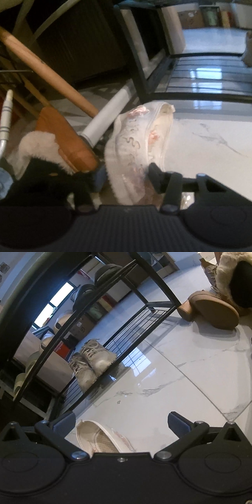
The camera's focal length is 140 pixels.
Input: Find the depth of the surface at (x=179, y=285). Roughly is fine.
Output: The distance from the camera to the surface at (x=179, y=285) is 72 centimetres.
Input: What's the camera depth reading for the surface at (x=149, y=447)? Roughly is fine.
Output: The distance from the camera to the surface at (x=149, y=447) is 24 centimetres.
Input: Which one's further back, the surface at (x=124, y=292) or the surface at (x=68, y=446)?
Output: In terms of distance to the camera, between the surface at (x=124, y=292) and the surface at (x=68, y=446) the larger belongs to the surface at (x=124, y=292).
